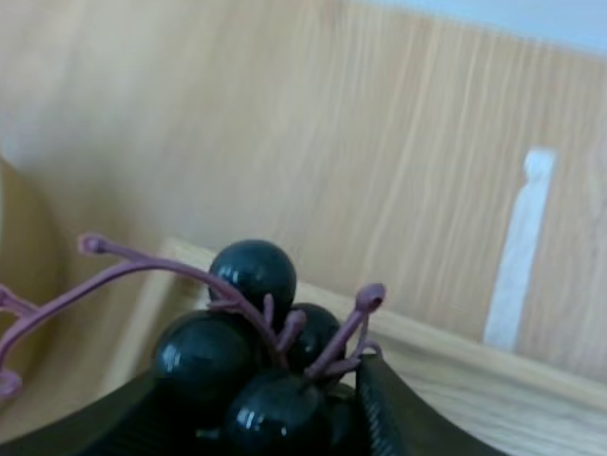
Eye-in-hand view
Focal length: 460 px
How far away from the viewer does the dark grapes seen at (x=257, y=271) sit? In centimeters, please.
11.1
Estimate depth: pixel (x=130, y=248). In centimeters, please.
20.0
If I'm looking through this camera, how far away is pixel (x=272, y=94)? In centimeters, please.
21.7
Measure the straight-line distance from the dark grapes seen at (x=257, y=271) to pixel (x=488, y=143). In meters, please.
0.136
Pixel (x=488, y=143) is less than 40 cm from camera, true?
yes
